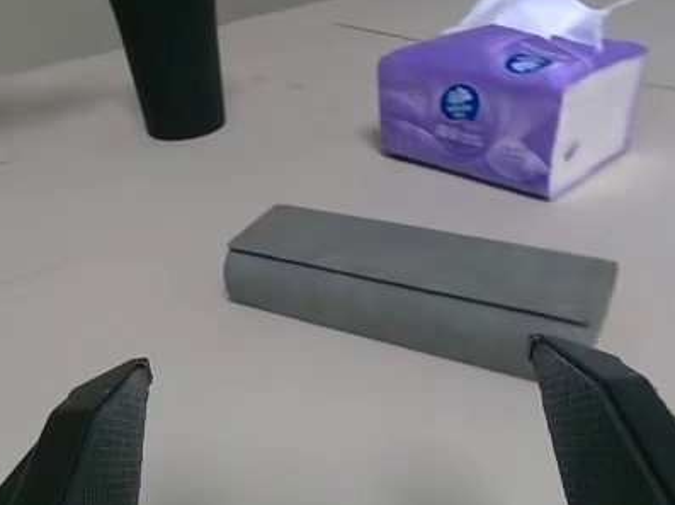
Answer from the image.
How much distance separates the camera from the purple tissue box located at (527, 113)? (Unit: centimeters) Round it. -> 34 centimeters.
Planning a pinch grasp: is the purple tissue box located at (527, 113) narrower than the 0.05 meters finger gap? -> No.
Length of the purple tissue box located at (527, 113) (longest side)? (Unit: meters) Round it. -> 0.15 meters.
